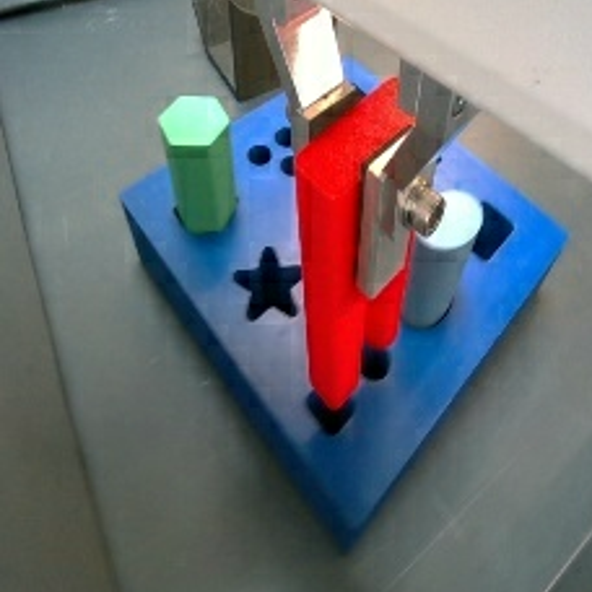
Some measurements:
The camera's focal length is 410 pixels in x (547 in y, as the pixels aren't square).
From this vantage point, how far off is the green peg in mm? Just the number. 235
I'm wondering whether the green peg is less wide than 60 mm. Yes.
